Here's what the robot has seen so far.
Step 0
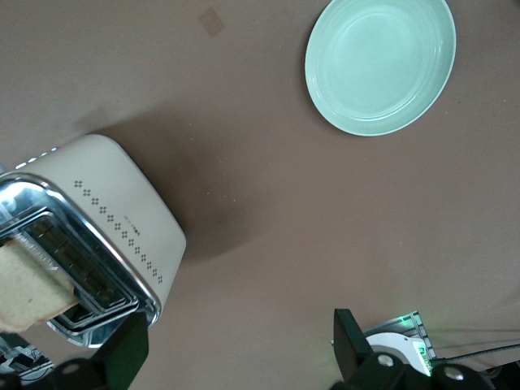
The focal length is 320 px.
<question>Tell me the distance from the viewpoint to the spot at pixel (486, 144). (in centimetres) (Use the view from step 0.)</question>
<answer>49.3</answer>
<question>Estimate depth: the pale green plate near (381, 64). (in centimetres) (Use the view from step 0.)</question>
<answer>43.8</answer>
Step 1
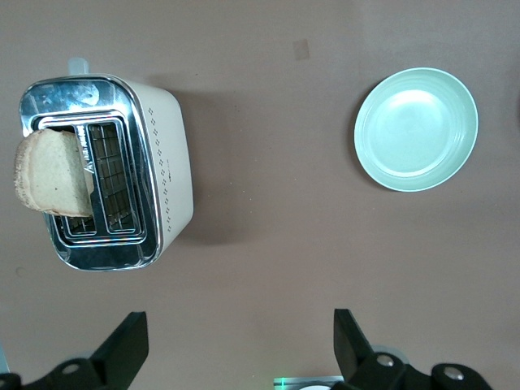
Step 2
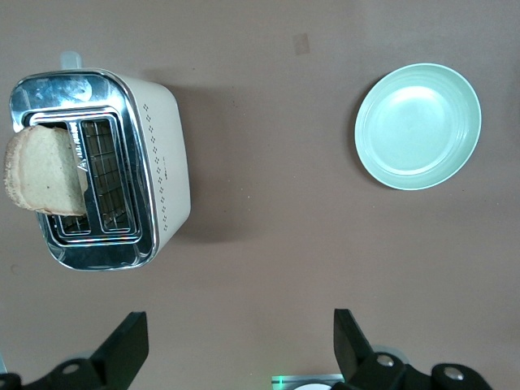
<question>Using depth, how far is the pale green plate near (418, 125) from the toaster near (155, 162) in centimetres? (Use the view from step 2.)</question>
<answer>41.8</answer>
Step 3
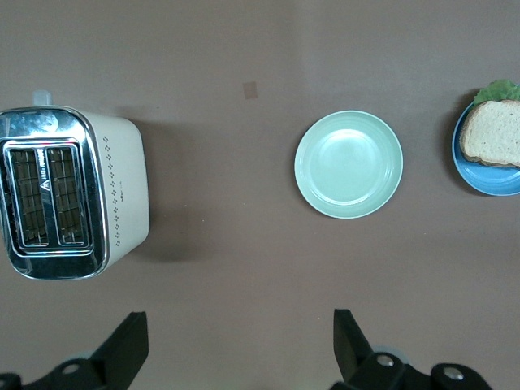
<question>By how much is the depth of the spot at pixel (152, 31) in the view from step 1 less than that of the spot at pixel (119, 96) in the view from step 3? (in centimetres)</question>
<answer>7.8</answer>
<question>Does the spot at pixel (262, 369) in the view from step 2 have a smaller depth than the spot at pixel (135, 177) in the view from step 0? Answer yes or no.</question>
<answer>no</answer>
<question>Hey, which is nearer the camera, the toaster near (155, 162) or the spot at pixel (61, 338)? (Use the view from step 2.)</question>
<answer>toaster near (155, 162)</answer>
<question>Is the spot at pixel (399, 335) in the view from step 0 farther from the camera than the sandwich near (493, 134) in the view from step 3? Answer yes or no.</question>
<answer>yes</answer>
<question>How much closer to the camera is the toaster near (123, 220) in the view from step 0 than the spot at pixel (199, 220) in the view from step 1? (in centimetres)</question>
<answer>19.2</answer>
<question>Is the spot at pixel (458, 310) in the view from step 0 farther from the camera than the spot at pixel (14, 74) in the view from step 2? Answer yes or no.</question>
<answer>yes</answer>
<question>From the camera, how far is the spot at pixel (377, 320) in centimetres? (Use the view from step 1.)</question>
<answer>62.6</answer>
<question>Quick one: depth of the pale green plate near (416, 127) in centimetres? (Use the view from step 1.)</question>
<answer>53.0</answer>
